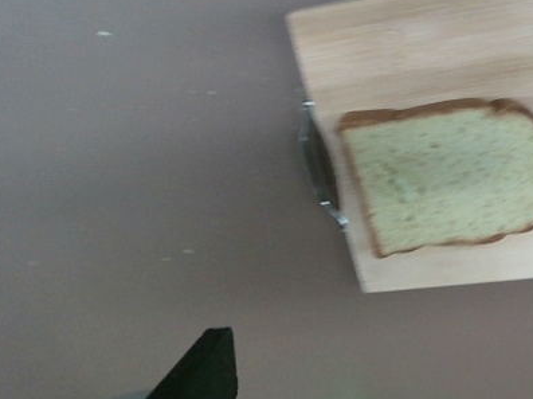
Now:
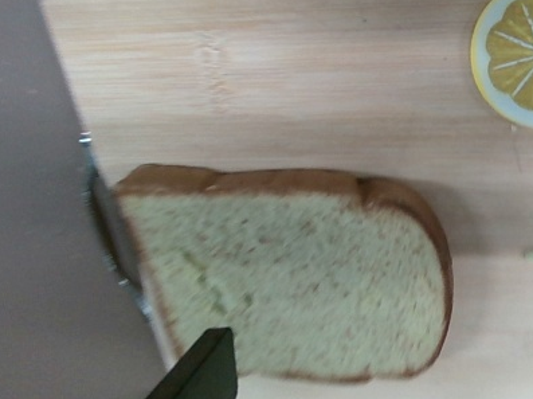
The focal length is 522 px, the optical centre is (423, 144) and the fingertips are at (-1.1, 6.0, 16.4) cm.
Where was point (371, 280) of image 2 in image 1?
[503, 163]
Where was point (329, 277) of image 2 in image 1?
[476, 165]
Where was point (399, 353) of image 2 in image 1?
[522, 213]
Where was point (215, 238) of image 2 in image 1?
[402, 149]
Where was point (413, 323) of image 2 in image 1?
[531, 189]
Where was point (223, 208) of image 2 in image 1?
[408, 128]
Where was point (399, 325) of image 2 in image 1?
[522, 192]
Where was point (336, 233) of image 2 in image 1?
[480, 133]
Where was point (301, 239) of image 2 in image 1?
[458, 142]
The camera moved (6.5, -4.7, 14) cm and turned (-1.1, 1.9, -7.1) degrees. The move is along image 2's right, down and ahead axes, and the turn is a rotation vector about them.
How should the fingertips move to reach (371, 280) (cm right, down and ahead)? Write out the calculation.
Match in image 1: (503, 163)
Lens distortion: small
Without the rotation = (503, 163) rotated by (1.1, -1.9, 7.1) degrees = (483, 162)
Disparity in y = 162 − 280 = -118 px
Pixels from centre = 162 − 144 = 18 px
Depth = (focal length × move down − pixels from centre × move ahead) / disparity = (522 × (-4.7) − 18 × 14) / (-118) = (-2453.4 − 252) / (-118) = -2705.4 / (-118) = 22.9 cm
Right of the camera = (x − centre x) × depth / focal length = (371 − 423) × 22.9 / 522 = -2.3 cm
Down from the camera = (y − centre y) × depth / focal length = (280 − 144) × 22.9 / 522 = 6.0 cm
Offset = (right, down, depth) − fingertips = (-2.3, 6.0, 22.9) − (-1.1, 6.0, 16.4) = (-1.2, 0.0, 6.5) cm
Between the fingers? no
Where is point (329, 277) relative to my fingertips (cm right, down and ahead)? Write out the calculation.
Match in image 1: (476, 165)
Lens distortion: small
Without the rotation = (476, 165) rotated by (1.1, -1.9, 7.1) degrees = (456, 160)
Disparity in x = 456 − 329 = 127 px
Pixels from centre = 456 − 423 = 33 px
Depth = (focal length × move right − pixels from centre × move ahead) / disparity = (522 × 6.5 − 33 × 14) / 127 = (3393 − 462) / 127 = 2931 / 127 = 23.1 cm
Right of the camera = (x − centre x) × depth / focal length = (329 − 423) × 23.1 / 522 = -4.2 cm
Down from the camera = (y − centre y) × depth / focal length = (277 − 144) × 23.1 / 522 = 5.9 cm
Offset = (right, down, depth) − fingertips = (-4.2, 5.9, 23.1) − (-1.1, 6.0, 16.4) = (-3.1, -0.1, 6.7) cm
Between the fingers? no
